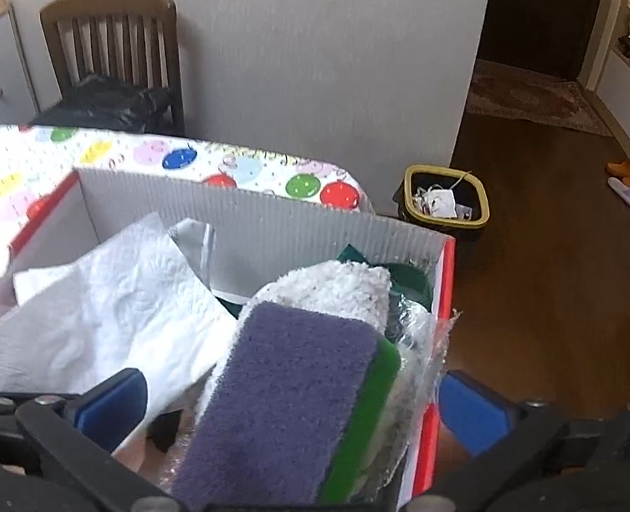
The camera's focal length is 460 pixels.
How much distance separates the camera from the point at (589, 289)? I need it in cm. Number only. 138.1
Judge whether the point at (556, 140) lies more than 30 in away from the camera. yes
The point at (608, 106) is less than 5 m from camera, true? yes
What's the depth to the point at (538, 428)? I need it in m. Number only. 0.079
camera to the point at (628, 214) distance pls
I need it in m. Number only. 1.676
